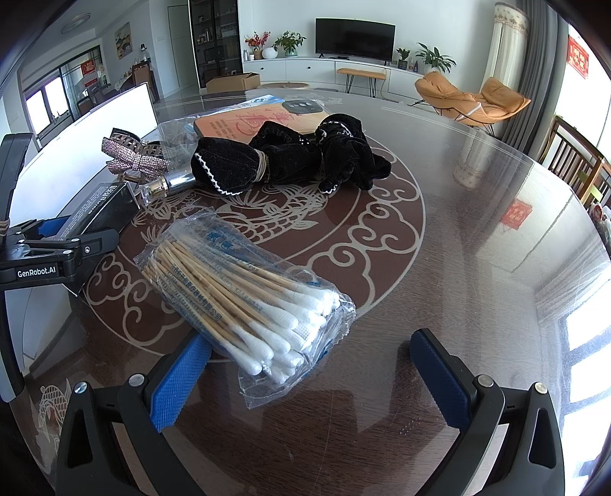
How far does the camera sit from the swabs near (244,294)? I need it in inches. 4 in
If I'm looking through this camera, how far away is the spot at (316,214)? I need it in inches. 7 in
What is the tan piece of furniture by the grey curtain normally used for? It's a chair for sitting and relaxing in.
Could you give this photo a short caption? A robot gripper reaches toward a clear bag of cotton swabs on a glossy, patterned round table.
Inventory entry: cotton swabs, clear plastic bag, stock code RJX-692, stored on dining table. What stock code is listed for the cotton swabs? RJX-692
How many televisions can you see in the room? One
